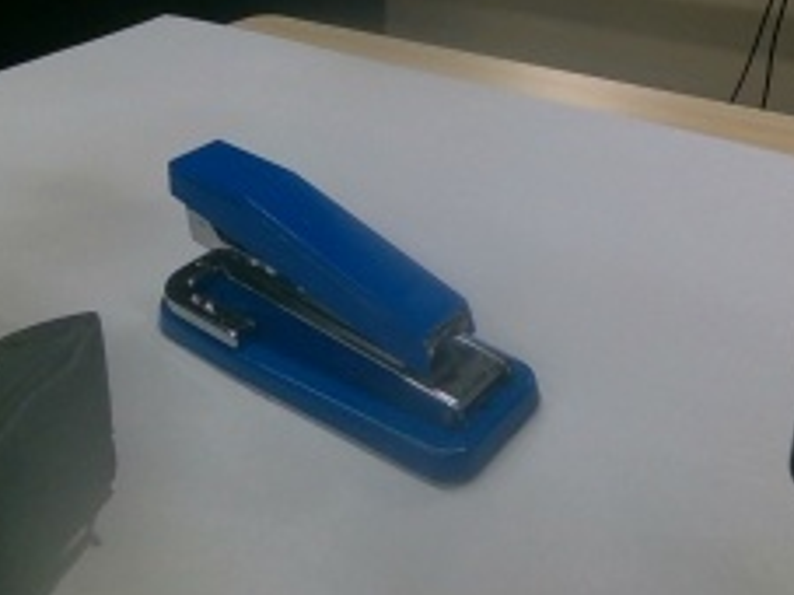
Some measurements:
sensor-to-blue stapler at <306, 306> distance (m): 0.24
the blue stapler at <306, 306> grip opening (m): 0.06
